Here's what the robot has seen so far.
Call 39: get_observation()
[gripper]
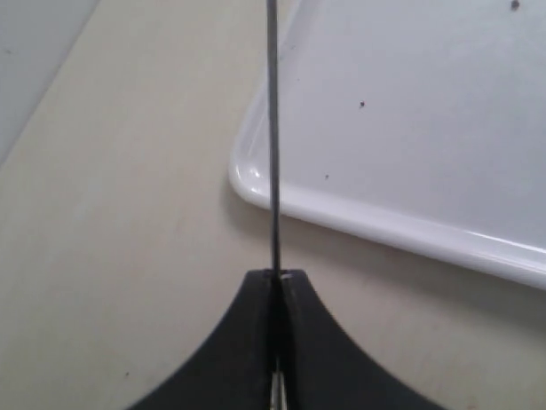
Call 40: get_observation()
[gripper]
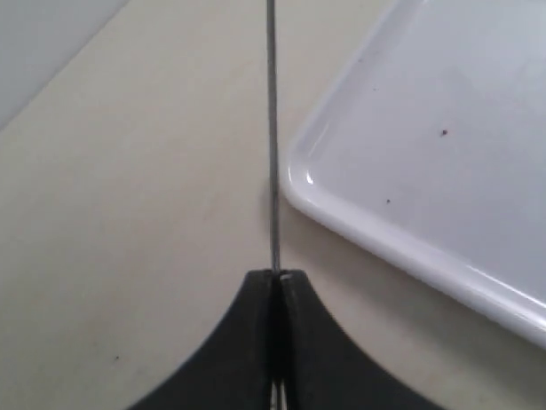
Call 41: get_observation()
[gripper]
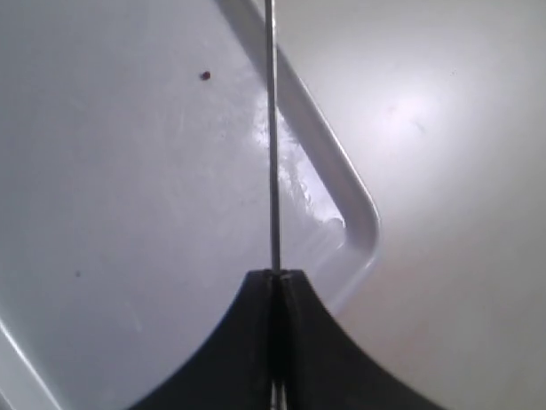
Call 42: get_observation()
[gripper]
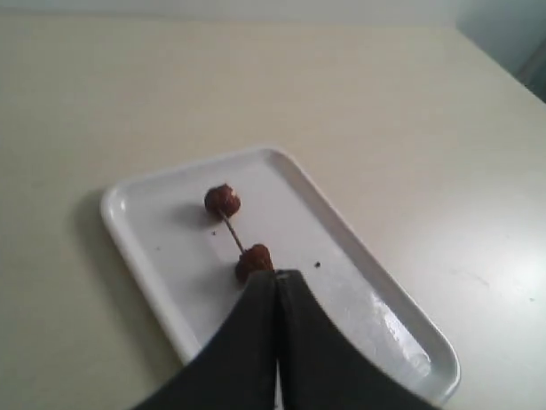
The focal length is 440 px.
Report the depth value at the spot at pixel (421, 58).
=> 73.5 centimetres
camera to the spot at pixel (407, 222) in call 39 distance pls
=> 20.6 centimetres
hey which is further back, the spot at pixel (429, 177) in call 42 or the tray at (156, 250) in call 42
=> the spot at pixel (429, 177) in call 42
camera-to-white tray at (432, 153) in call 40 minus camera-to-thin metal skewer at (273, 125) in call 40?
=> -4.2 centimetres
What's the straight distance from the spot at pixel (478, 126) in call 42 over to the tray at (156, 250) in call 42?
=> 52.7 centimetres
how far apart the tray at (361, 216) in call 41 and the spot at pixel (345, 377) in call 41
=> 17.8 centimetres
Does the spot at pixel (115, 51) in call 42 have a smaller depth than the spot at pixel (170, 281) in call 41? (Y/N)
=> N
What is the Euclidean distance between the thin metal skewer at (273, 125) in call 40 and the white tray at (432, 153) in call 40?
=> 9.2 centimetres
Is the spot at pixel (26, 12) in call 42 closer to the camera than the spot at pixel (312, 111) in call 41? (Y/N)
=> N
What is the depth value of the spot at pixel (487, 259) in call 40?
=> 18.8 centimetres
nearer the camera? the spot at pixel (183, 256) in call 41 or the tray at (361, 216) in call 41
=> the spot at pixel (183, 256) in call 41
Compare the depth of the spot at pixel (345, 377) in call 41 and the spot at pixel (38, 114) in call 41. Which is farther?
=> the spot at pixel (38, 114) in call 41
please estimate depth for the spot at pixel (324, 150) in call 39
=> 24.0 centimetres
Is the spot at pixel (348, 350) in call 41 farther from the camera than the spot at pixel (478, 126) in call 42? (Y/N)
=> N
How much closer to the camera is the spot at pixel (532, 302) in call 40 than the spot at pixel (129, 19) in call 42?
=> 30.2 centimetres
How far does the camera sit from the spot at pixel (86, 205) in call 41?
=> 16.1 centimetres
